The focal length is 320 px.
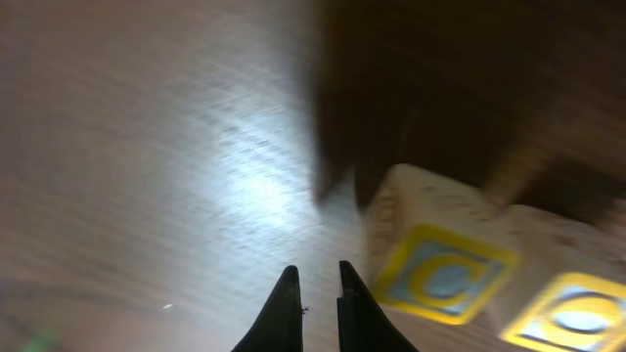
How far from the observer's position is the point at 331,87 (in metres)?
0.09

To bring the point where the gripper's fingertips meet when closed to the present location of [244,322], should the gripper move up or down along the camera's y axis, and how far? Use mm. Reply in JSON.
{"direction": "down", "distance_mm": 33}

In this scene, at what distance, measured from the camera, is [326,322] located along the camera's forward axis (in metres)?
0.14

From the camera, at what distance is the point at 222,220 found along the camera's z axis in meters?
0.12

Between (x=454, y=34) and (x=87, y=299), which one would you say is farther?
(x=87, y=299)

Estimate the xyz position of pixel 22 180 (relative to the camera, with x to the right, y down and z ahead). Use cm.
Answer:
(-10.7, 0.2, 11.7)

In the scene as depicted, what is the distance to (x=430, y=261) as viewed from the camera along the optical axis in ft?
0.26

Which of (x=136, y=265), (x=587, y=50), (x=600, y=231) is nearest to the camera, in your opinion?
(x=587, y=50)

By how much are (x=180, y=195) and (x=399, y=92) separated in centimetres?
8.2

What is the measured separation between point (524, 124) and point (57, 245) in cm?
17.9

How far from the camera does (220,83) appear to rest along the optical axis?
93mm

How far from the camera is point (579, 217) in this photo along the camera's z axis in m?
0.10

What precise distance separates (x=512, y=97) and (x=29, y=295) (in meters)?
0.21

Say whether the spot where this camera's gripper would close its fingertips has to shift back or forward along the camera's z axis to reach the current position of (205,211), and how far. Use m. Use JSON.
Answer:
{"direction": "forward", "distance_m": 0.021}

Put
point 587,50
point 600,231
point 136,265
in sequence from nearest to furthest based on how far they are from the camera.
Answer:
point 587,50, point 600,231, point 136,265

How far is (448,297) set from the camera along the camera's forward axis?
0.272ft

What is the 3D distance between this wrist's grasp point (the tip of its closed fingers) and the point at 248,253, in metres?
0.04

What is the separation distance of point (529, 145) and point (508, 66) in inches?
1.00

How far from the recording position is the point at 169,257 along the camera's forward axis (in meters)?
0.13

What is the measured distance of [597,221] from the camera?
10.3 centimetres

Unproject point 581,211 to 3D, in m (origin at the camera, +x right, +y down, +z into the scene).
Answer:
(0.088, 0.012, 0.102)

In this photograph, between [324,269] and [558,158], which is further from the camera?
[324,269]

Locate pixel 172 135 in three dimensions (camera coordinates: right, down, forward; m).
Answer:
(-0.045, -0.013, 0.103)

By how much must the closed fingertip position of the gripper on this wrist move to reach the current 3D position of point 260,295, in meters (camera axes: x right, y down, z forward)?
(-0.021, 0.017, 0.040)

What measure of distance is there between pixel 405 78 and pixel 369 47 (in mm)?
13

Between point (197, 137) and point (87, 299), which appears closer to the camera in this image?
point (197, 137)

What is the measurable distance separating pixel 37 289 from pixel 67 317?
2.0 centimetres
